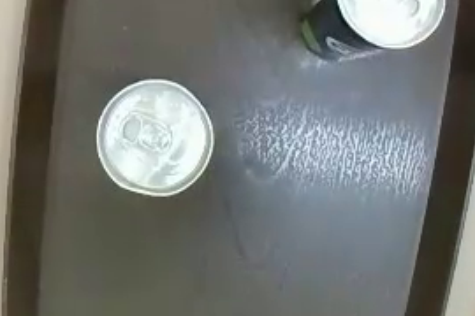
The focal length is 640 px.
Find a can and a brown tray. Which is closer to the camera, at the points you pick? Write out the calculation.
Can: pixel (380, 0), depth ≈ 26.5 cm
Brown tray: pixel (271, 295), depth ≈ 42.2 cm
Comparison: 26.5 < 42.2
Closer to the camera: can
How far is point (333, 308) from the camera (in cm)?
42.6
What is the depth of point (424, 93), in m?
0.392
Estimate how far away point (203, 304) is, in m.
0.421
